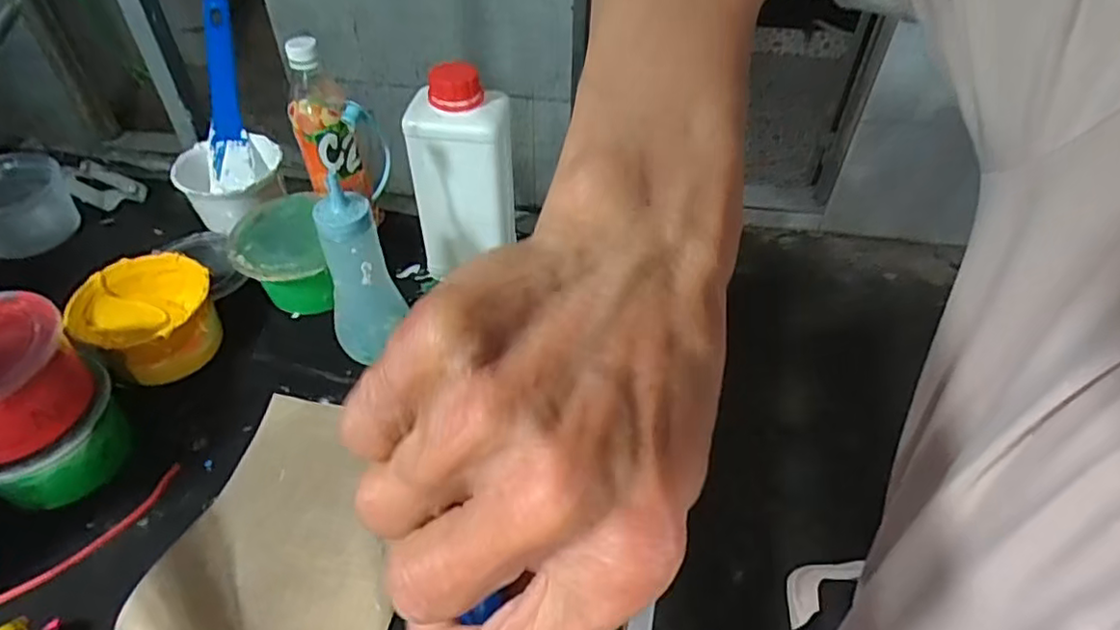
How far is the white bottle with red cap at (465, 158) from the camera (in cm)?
61.6
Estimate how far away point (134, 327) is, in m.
0.56
